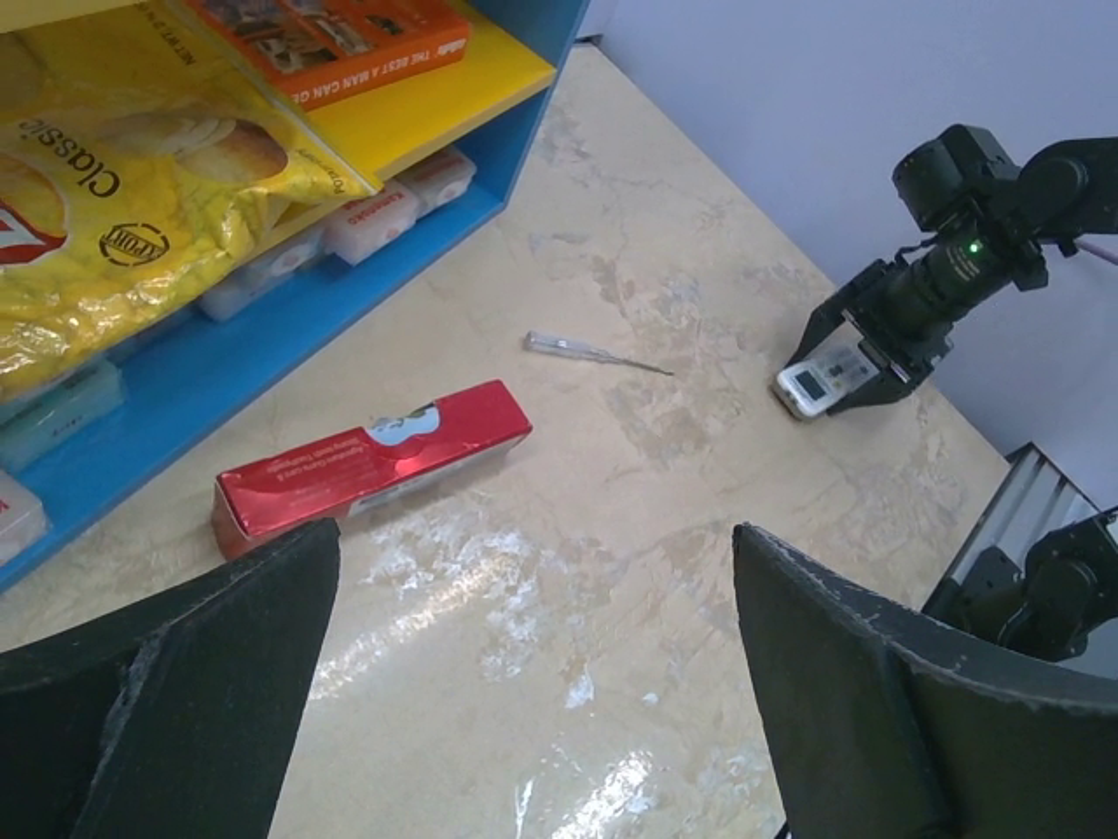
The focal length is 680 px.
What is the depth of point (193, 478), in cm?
38.6
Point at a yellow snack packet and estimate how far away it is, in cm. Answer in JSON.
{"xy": [149, 165], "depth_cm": 28.3}
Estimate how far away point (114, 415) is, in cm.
37.4
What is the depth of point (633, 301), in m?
0.619
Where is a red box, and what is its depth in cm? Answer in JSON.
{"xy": [339, 476], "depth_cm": 37.0}
